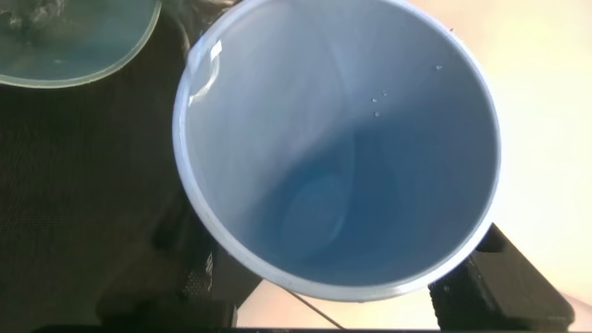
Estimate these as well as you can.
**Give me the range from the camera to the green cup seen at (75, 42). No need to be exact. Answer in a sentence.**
From where the picture was taken, the green cup seen at (75, 42) is about 0.12m away.

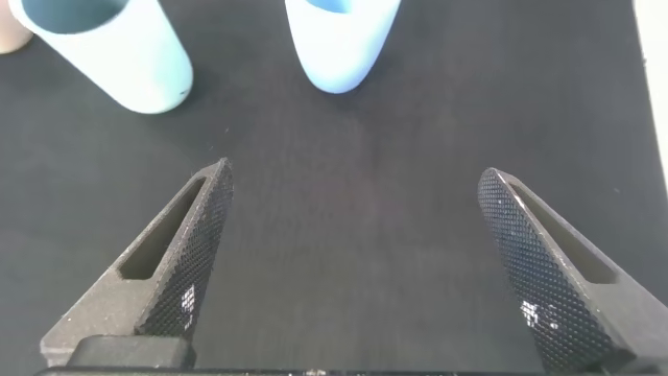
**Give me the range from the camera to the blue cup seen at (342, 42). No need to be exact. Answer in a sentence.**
From where the picture was taken, the blue cup seen at (342, 42) is about 0.21m away.

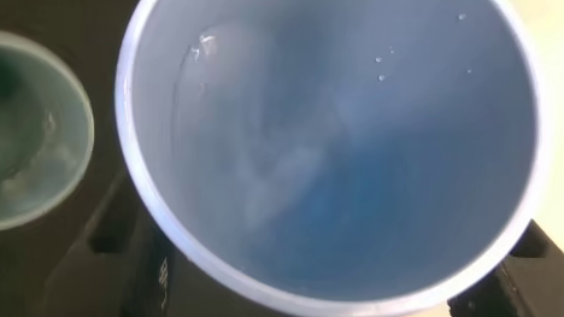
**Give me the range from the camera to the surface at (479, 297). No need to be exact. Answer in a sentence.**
From where the picture was taken, the surface at (479, 297) is about 0.08m away.

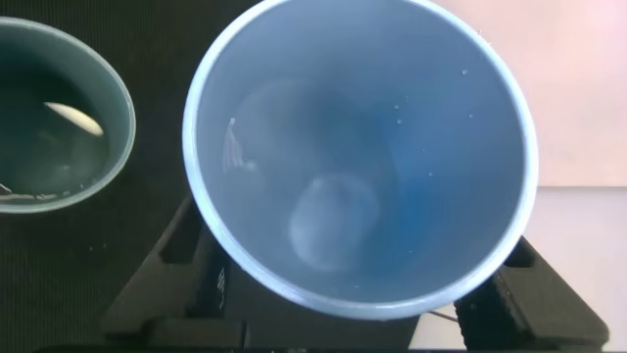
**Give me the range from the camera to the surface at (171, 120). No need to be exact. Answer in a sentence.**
From where the picture was taken, the surface at (171, 120) is about 0.25m away.

